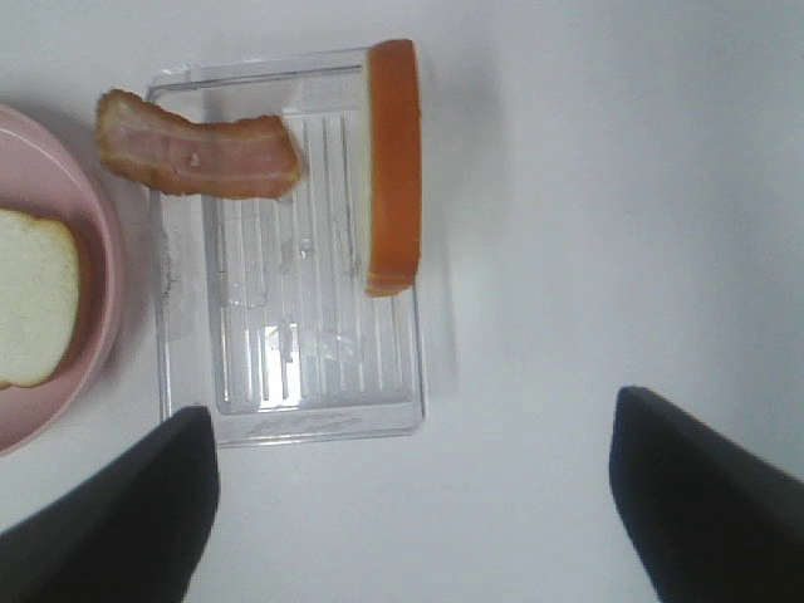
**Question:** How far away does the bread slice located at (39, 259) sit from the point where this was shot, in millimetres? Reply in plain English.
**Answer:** The distance between the lens and the bread slice located at (39, 259) is 350 mm.

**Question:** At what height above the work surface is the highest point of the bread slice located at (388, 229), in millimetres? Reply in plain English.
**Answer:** Measured up from the work surface, the highest point of the bread slice located at (388, 229) is at 140 mm.

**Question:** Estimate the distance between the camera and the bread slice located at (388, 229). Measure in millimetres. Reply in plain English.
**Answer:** The distance between the lens and the bread slice located at (388, 229) is 229 mm.

